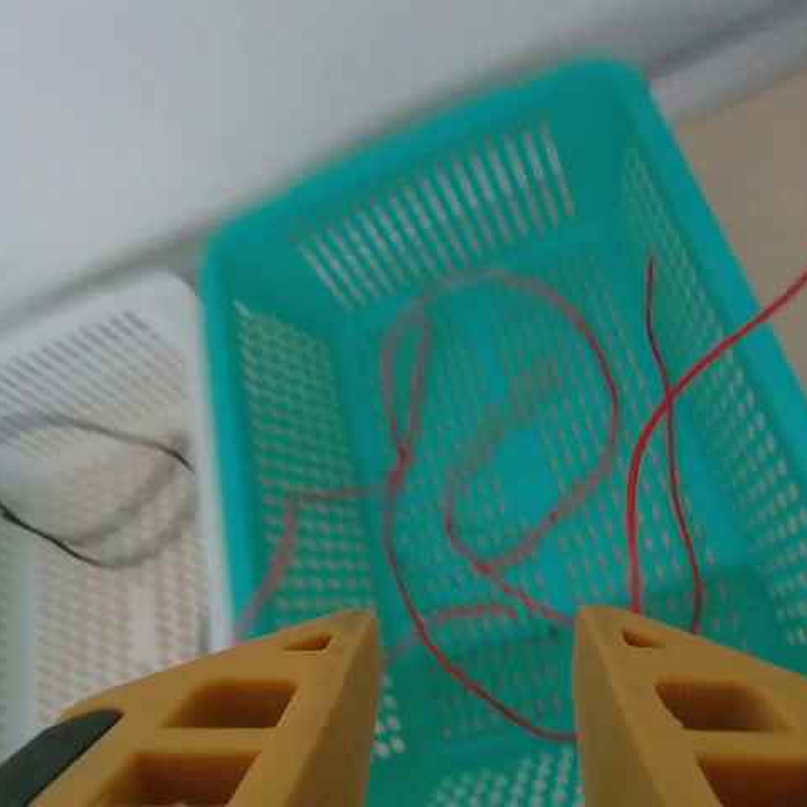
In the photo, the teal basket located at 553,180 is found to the right of the gripper.
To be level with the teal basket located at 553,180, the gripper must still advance 0.344 meters.
